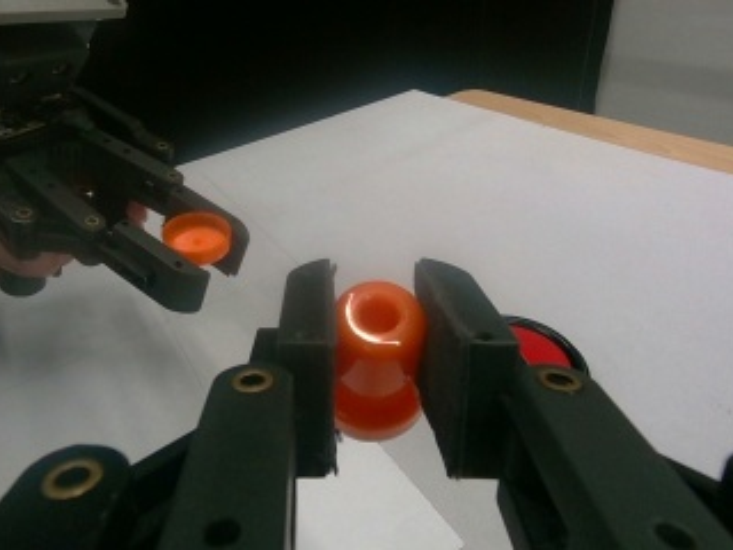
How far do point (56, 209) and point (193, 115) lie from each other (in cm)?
62.8

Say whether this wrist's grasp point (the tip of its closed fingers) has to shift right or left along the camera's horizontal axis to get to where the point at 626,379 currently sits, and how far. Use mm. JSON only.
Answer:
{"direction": "right", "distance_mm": 116}

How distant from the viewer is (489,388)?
7.6cm

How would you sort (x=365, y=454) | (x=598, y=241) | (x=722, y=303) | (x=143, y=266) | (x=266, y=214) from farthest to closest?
(x=266, y=214), (x=598, y=241), (x=722, y=303), (x=365, y=454), (x=143, y=266)

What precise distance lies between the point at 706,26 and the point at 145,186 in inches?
68.06

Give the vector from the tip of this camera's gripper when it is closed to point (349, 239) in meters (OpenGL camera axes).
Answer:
(-0.013, 0.034, -0.242)

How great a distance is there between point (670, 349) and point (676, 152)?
0.941 ft

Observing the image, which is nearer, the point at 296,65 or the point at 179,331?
the point at 179,331

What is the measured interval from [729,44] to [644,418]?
1641mm

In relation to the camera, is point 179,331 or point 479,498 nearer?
point 479,498

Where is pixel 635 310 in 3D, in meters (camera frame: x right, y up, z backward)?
(0.140, -0.019, -0.269)

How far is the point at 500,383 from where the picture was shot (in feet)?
0.249

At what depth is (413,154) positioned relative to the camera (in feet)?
1.525

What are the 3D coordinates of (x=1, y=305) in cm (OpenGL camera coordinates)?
(-25.2, -2.1, -32.3)

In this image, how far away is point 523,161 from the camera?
16.90 inches

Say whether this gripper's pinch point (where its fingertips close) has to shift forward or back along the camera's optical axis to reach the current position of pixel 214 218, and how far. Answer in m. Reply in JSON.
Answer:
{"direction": "forward", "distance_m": 0.082}

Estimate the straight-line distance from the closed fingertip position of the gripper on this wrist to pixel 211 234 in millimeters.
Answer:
102

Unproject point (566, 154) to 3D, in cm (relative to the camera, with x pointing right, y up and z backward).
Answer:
(16.8, 10.1, -43.2)

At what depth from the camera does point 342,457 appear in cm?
21.2

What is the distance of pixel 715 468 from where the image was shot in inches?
7.63

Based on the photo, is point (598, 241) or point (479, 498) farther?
point (598, 241)

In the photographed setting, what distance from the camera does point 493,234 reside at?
1.122 feet

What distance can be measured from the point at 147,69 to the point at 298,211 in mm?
432

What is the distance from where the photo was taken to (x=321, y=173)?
1.478 ft

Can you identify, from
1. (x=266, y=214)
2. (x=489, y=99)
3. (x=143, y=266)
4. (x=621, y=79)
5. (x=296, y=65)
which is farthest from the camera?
(x=621, y=79)

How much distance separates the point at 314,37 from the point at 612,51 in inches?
47.91

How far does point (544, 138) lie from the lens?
0.464 metres
